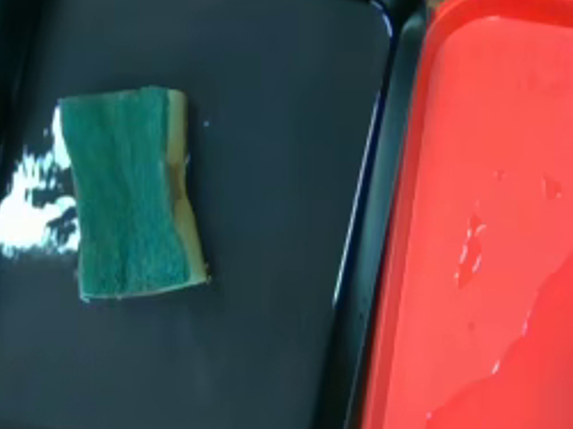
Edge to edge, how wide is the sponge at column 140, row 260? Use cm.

4.8 centimeters

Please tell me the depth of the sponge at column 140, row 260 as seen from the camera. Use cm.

32.3 centimeters

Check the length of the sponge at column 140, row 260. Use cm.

8.8 centimeters

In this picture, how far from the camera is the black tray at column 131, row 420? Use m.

0.343 meters

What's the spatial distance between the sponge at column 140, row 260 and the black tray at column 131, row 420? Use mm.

80 millimeters

